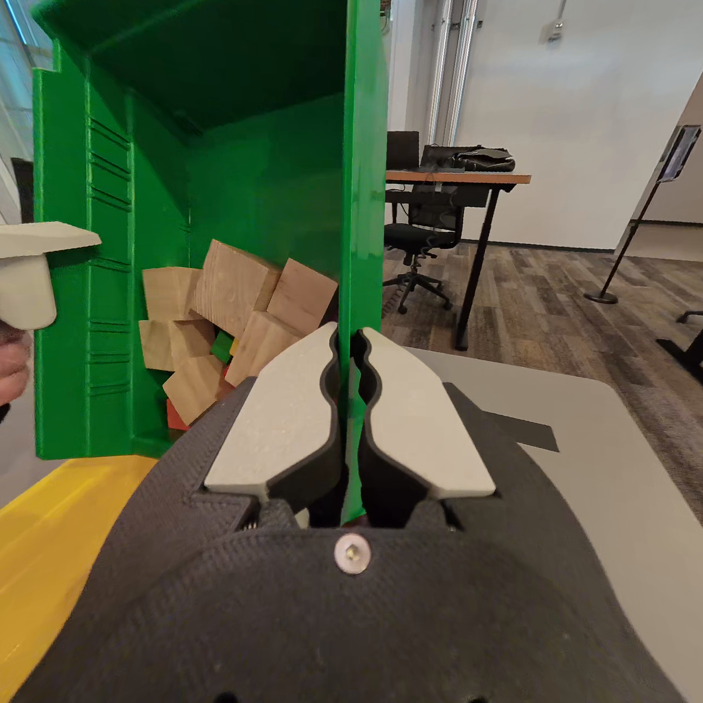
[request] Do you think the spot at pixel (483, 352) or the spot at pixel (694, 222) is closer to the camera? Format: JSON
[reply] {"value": "spot at pixel (483, 352)"}
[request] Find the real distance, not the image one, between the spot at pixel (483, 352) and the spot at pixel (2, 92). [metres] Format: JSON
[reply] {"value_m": 6.15}
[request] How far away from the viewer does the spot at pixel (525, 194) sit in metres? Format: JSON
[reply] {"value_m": 3.69}
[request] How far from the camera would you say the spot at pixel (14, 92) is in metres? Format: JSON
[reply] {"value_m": 3.68}
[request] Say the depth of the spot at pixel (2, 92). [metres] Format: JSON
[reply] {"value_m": 3.55}
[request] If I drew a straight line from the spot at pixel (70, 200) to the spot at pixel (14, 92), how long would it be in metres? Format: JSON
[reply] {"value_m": 6.18}
